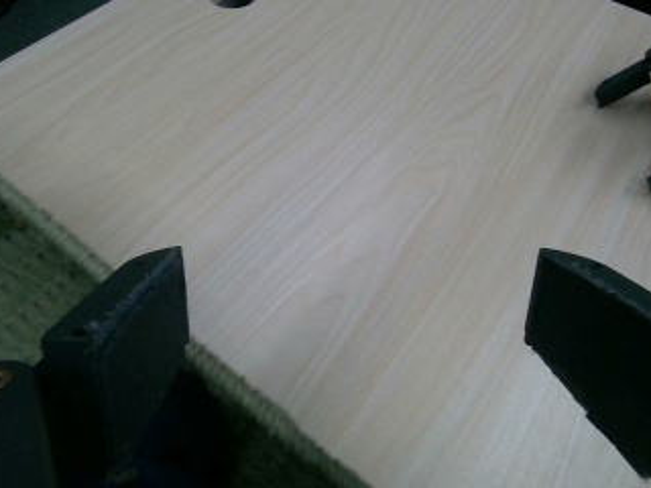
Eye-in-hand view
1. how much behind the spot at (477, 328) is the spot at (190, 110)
about 3.3 inches
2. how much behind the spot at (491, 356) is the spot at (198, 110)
about 3.7 inches
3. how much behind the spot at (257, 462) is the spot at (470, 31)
about 8.1 inches
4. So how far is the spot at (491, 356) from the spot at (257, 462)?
about 5.9 inches
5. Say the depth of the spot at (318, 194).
about 12.7 inches
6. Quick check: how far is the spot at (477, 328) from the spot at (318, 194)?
about 5.6 inches
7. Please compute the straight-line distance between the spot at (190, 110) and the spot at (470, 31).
about 11.1 inches
